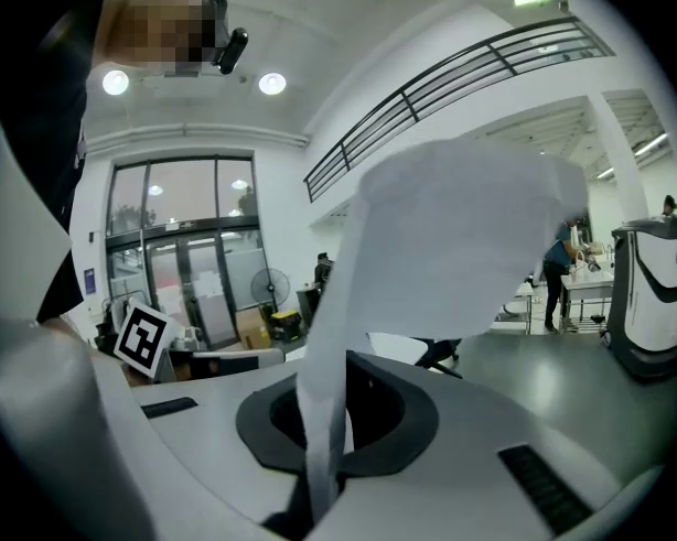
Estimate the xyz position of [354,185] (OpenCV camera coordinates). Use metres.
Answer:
(0.289, -1.566, 2.867)

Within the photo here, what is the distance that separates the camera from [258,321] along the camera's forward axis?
286.3 centimetres

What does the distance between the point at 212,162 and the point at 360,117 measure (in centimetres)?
357.7

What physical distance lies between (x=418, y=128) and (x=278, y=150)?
3.73 metres

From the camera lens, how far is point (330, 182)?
11.554ft

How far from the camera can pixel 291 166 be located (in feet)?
13.29

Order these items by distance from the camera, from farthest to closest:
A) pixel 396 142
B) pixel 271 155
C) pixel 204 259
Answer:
1. pixel 271 155
2. pixel 204 259
3. pixel 396 142

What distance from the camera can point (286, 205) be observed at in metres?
3.89

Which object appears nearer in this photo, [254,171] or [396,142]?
[396,142]

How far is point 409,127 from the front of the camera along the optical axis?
188.5cm

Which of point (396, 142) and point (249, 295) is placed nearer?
point (396, 142)

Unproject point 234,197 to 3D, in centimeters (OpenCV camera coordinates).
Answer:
(-248.3, -172.7, 342.9)

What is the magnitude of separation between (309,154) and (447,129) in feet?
12.09

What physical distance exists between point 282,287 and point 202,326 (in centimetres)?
190.8

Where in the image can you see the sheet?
(457, 228)

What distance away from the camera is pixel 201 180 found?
296.7 centimetres

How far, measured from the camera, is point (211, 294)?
296.6 centimetres

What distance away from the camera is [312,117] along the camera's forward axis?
3.36m
